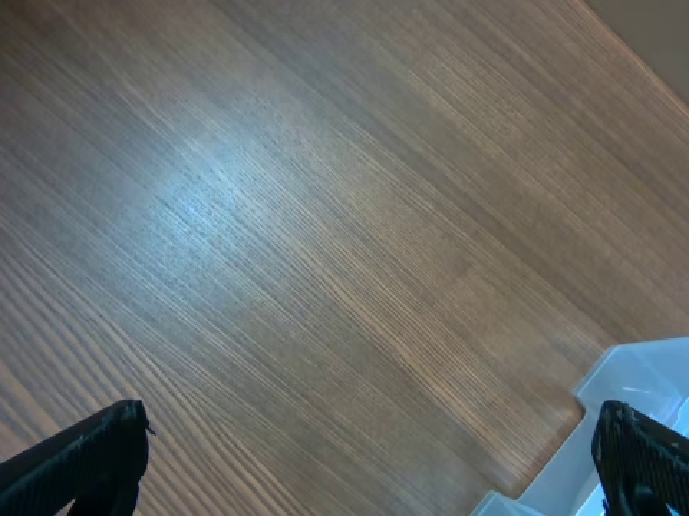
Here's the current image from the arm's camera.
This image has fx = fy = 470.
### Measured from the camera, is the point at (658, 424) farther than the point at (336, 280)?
nope

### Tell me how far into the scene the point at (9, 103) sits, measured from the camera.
~35.8 cm

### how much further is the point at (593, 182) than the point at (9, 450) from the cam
~8.9 cm

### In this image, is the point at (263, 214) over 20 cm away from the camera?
yep

